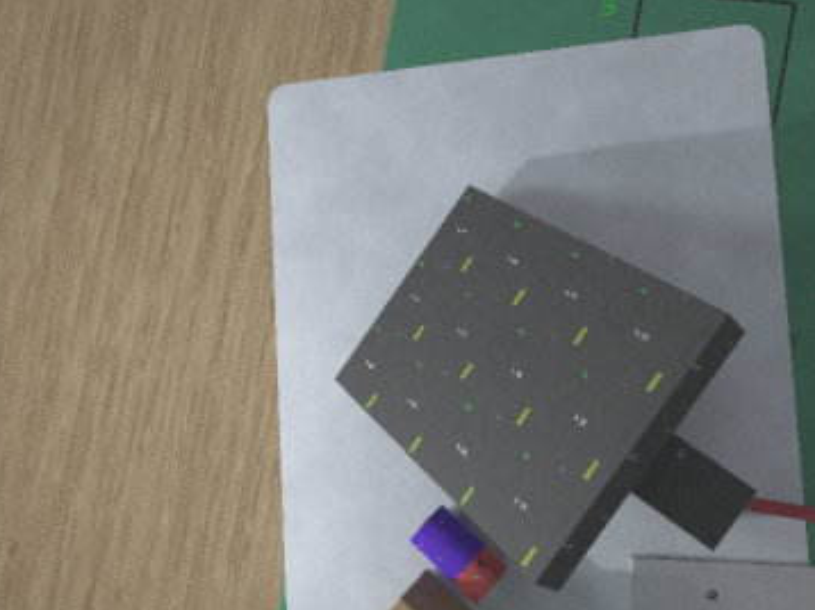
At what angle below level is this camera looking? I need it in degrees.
76 deg
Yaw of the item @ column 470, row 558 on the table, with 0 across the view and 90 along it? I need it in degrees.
42 deg
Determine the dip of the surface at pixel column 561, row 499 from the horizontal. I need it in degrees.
35 deg
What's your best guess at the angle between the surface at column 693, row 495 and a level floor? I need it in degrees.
0 deg
